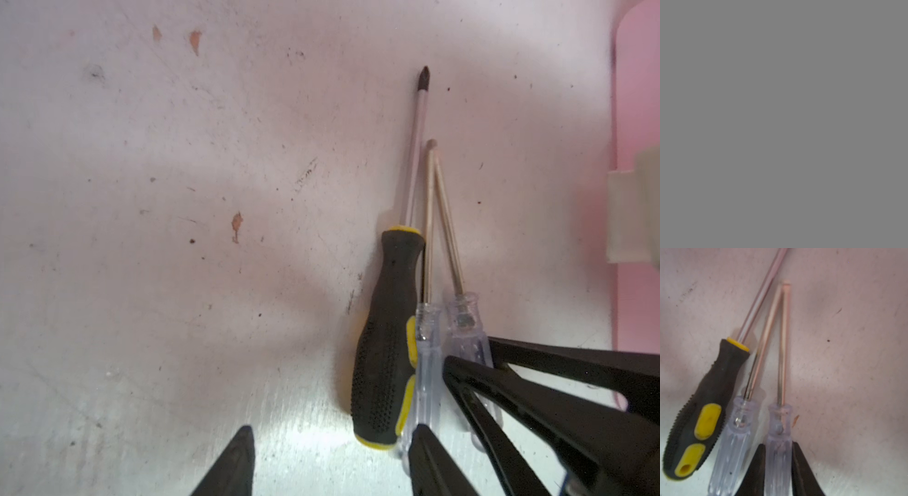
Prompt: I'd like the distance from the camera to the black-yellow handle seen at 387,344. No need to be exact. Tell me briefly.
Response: 12 centimeters.

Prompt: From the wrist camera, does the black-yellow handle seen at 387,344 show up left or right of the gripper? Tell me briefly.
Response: From what I can see, right.

